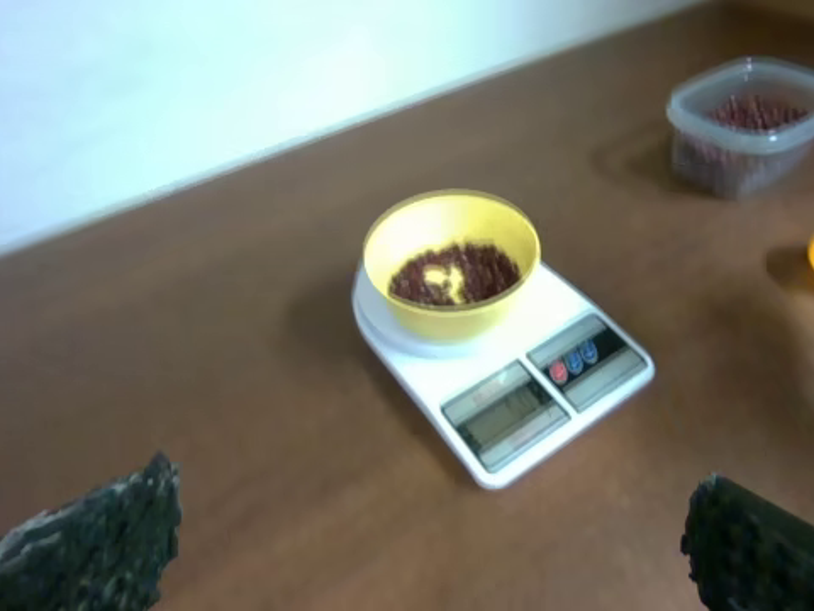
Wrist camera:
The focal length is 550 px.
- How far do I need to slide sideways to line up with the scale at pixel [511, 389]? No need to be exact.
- 5 cm right, more or less.
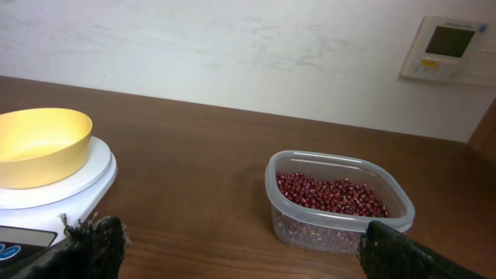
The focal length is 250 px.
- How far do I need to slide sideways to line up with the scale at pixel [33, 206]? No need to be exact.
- 22 cm left, more or less.
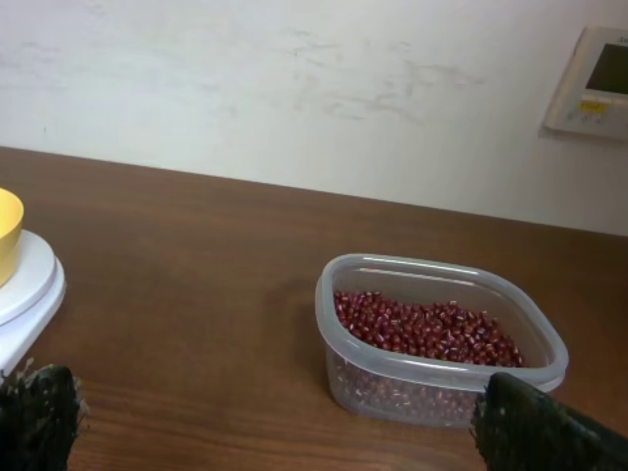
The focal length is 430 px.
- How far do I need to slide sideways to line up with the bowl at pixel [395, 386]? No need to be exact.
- 7 cm right, more or less.
